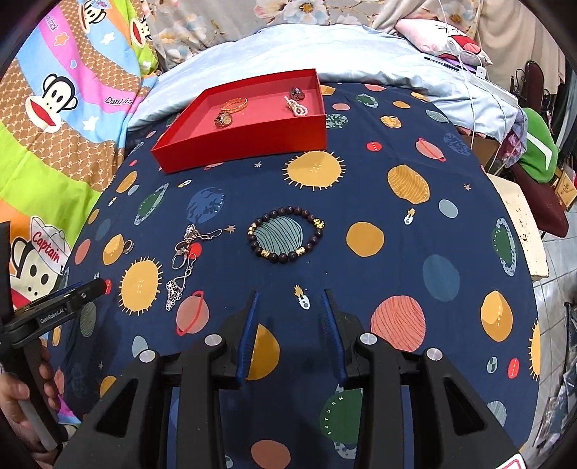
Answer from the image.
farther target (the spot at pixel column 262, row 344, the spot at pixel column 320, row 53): the spot at pixel column 320, row 53
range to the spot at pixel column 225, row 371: 6 centimeters
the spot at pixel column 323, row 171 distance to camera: 24 centimeters
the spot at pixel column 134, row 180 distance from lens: 32 centimeters
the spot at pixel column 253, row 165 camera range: 27 centimeters
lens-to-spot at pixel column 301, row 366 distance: 15 centimeters
